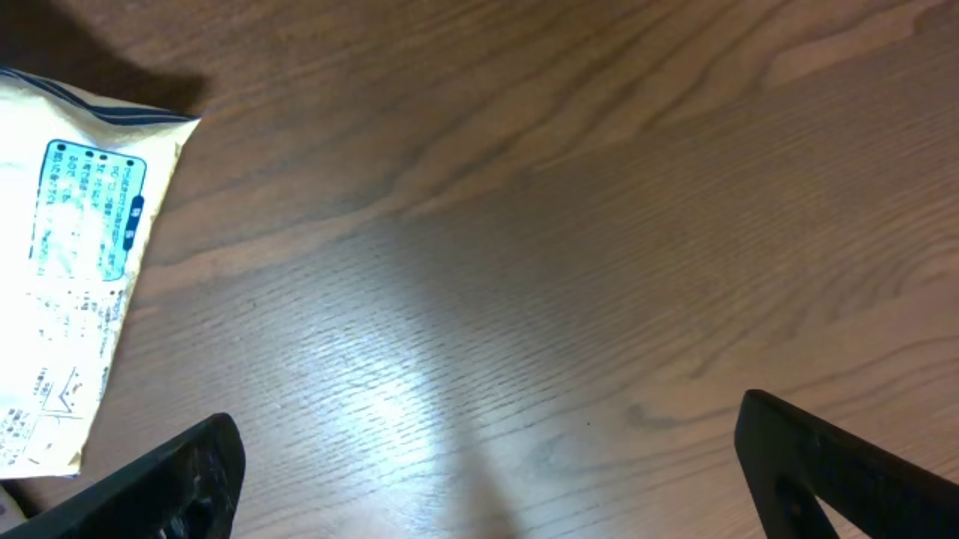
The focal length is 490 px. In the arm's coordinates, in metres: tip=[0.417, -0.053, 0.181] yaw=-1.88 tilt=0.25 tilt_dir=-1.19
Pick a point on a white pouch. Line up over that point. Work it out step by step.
White pouch: pixel (92, 147)
Going straight down, the gripper lands at: (413, 241)
Gap right in the picture ≈ -0.132 m
Gap up in the picture ≈ 0.054 m
Picture right, in the arm's axes = (cos(yaw), sin(yaw)) = (cos(-1.88), sin(-1.88)) = (-0.304, -0.953)
Picture up, in the arm's axes = (-sin(yaw), cos(yaw)) = (0.953, -0.304)
Move = gap right × picture right + gap up × picture up = -0.132 × (-0.304, -0.953) + 0.054 × (0.953, -0.304) = (0.092, 0.109) m
Goal = tip + move = (0.417, -0.053) + (0.092, 0.109) = (0.509, 0.056) m
Length of the move = √(0.092² + 0.109²) = 0.143 m
Already lined up (within 0.02 m)? 0.143 ≥ 0.02, so no
